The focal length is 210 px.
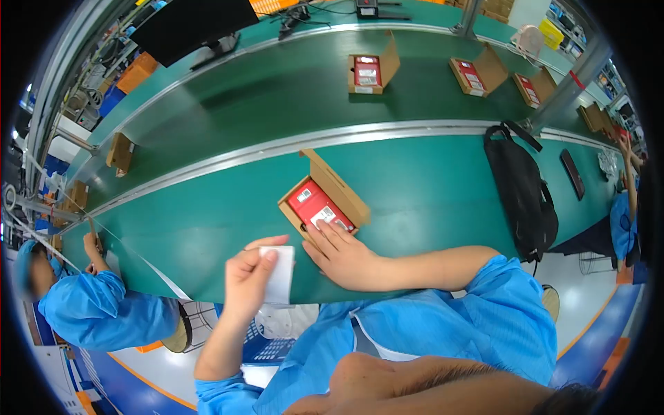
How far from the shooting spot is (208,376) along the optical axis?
21.4cm

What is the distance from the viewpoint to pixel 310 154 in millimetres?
291

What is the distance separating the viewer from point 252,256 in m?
0.238

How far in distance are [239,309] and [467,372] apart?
23.4 centimetres

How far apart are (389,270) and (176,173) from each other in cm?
56.7

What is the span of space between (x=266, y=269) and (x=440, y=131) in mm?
433

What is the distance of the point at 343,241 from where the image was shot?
33.8cm

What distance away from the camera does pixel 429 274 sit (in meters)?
0.289

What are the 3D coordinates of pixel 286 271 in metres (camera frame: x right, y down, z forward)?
(-0.051, 0.070, 0.255)

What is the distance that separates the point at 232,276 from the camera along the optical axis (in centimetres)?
22.4

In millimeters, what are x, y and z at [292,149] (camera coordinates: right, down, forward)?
(-71, -134, 421)

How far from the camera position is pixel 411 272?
0.296 m

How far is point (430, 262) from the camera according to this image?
29.6cm

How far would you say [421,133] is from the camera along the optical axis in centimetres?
40.1

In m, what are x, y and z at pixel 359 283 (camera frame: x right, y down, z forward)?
(0.049, 0.104, 0.310)
